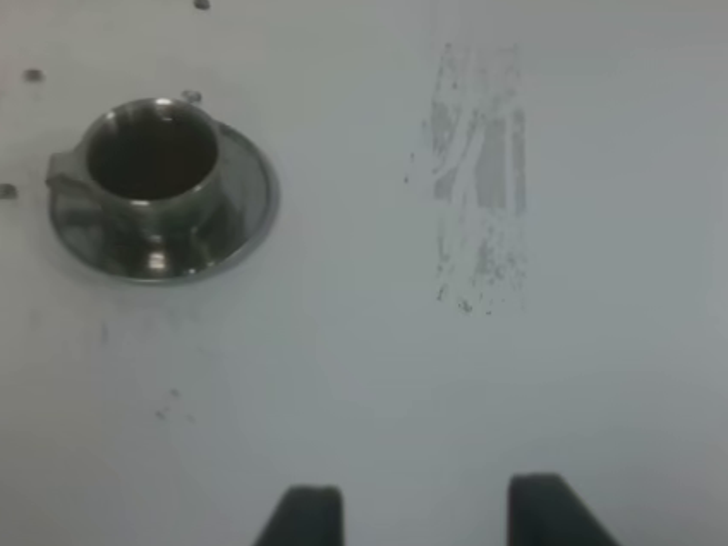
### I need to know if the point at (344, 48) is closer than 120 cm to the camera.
yep

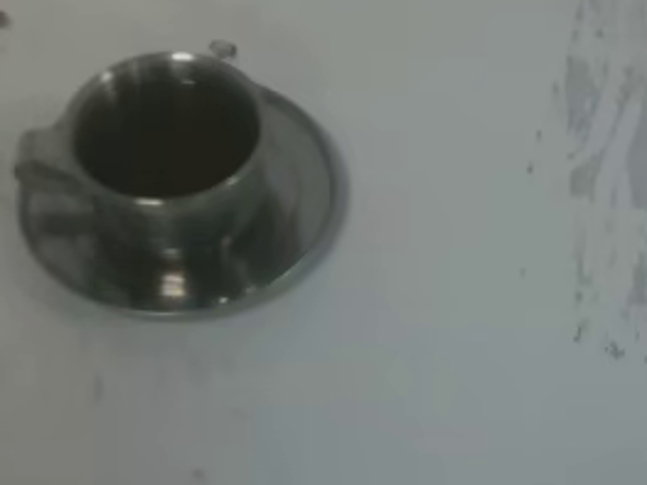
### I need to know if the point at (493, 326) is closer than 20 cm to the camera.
nope

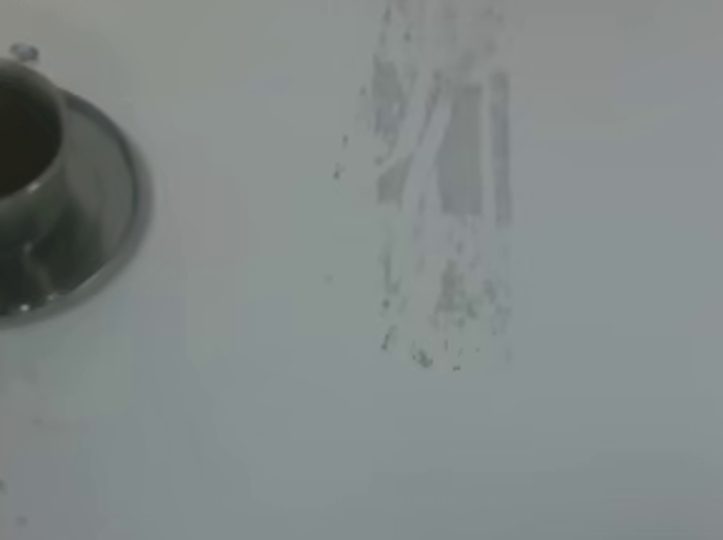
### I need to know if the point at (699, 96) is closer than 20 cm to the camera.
nope

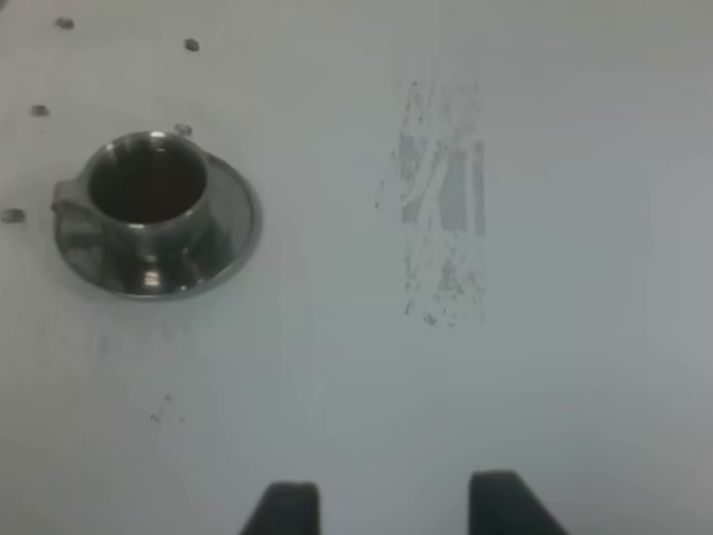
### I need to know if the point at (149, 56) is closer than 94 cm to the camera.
yep

